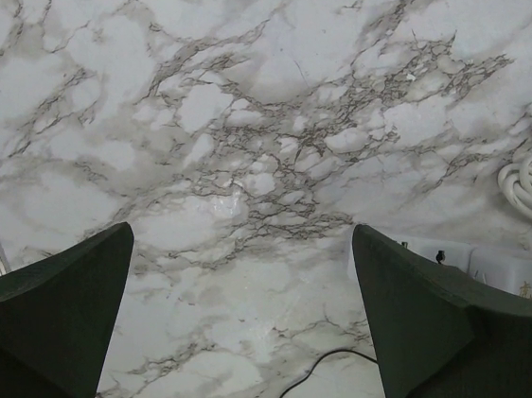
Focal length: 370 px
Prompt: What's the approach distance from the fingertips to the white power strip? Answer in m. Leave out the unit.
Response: 0.040

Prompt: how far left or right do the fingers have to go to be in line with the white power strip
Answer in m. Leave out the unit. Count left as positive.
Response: -0.182

